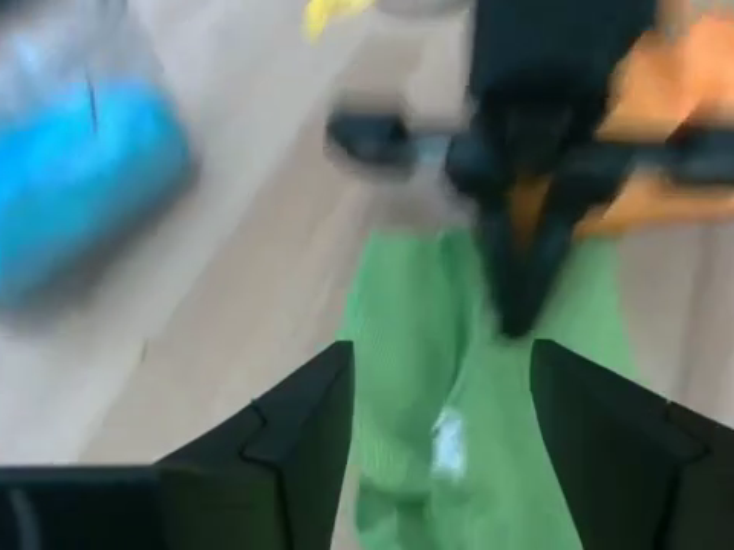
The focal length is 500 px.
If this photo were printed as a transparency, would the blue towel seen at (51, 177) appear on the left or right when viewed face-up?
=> left
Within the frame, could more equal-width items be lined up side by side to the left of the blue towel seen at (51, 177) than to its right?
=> no
